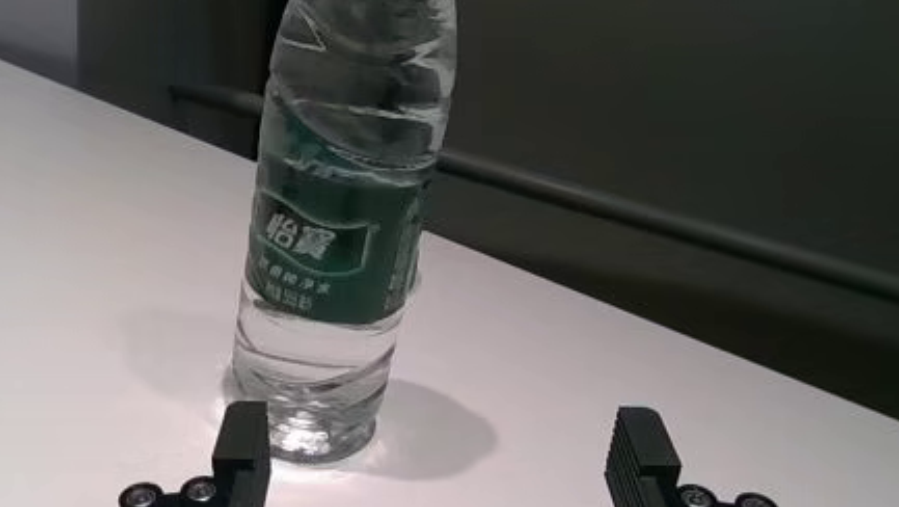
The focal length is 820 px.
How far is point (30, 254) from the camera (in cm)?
41.6
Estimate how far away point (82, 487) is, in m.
0.29
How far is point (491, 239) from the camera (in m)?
0.96
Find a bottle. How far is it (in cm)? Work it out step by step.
Location: (362, 79)
Endpoints: (263, 122), (437, 151)
Size in the image = sqrt((437 - 263)**2 + (151 - 122)**2) = 176 px
Actual size ~ 5.7 cm
Distance from the camera = focal length * actual size / size in the image = 820 * 5.7 / 176 = 26.6 cm
